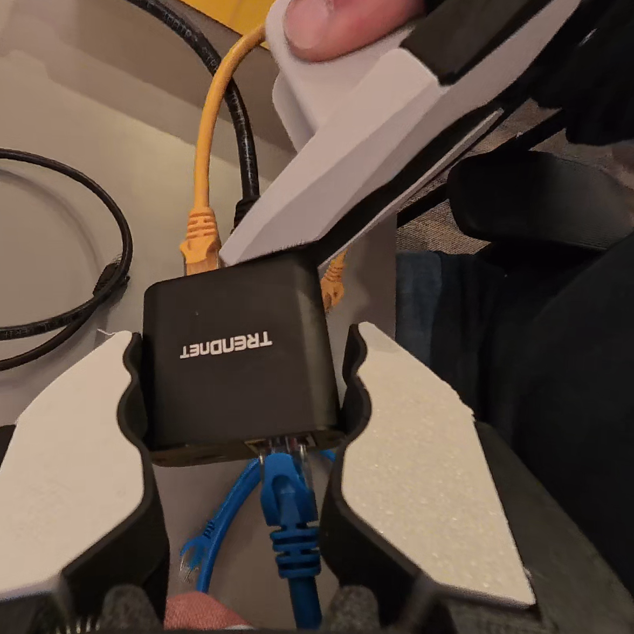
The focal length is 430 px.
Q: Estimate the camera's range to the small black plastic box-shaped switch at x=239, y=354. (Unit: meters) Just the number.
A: 0.109
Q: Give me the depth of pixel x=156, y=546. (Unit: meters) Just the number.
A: 0.067
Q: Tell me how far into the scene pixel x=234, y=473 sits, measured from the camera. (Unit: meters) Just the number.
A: 0.280
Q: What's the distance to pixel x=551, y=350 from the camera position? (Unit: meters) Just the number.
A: 0.365
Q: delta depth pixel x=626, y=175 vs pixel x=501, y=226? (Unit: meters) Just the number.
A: 1.903
